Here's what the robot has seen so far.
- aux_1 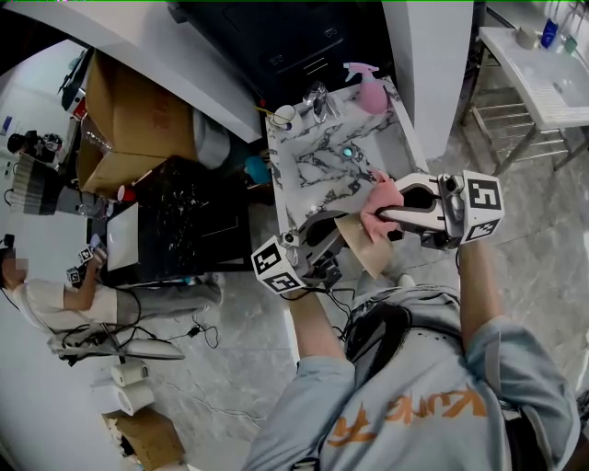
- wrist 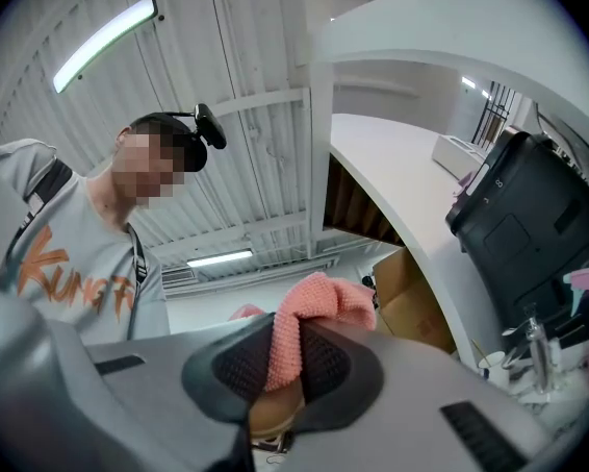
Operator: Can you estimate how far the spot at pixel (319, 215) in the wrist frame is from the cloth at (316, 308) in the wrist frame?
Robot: 2.33 metres
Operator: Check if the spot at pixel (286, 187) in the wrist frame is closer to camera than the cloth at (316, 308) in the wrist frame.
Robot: No
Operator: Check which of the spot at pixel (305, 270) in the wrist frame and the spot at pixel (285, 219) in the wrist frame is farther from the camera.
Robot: The spot at pixel (305, 270) in the wrist frame
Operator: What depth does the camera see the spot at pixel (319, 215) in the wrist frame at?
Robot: 2.37 metres
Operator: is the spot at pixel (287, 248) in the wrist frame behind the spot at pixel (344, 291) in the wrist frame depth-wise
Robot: Yes
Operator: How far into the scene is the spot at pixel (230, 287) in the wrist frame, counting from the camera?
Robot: 3.51 metres
